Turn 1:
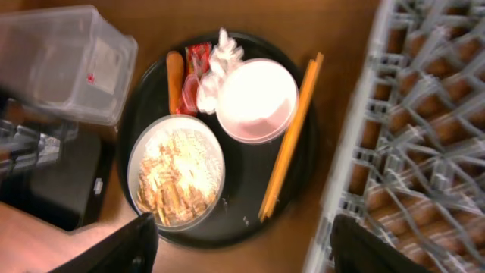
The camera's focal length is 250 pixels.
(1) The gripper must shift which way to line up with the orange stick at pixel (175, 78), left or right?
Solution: Easy: left.
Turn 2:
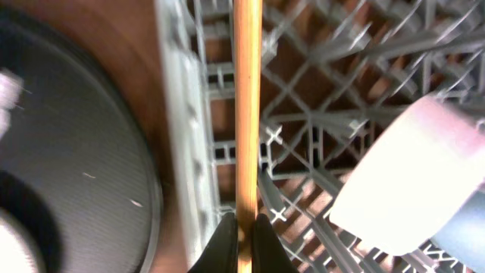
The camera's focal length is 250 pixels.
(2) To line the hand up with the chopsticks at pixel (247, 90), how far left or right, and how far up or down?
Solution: 0 cm to the right and 5 cm up, then it's aligned.
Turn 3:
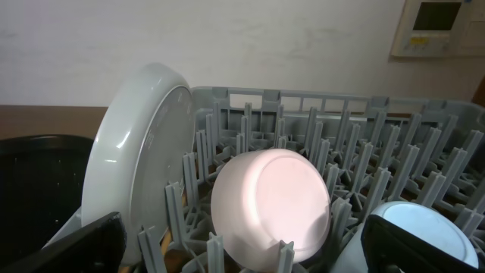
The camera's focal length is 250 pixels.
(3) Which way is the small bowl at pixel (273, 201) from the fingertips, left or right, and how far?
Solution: Probably 3 cm to the right.
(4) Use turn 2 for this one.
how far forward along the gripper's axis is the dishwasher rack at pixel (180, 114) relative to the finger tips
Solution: Looks like 6 cm.
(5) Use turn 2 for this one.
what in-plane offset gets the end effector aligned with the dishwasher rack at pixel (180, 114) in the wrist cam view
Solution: Shift 3 cm to the left and 2 cm up.
